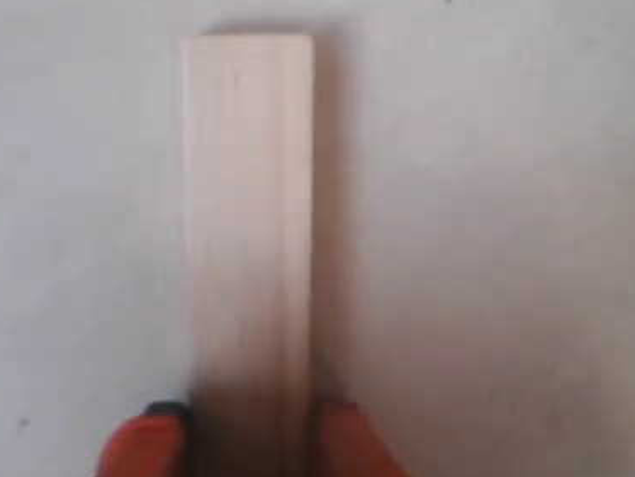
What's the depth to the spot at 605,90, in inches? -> About 4.4 inches
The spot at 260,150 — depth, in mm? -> About 105 millimetres
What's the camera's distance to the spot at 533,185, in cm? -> About 11.3 centimetres
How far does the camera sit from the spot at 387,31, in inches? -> About 4.3 inches
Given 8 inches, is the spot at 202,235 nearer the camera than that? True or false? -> True
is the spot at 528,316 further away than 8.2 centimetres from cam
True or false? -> True
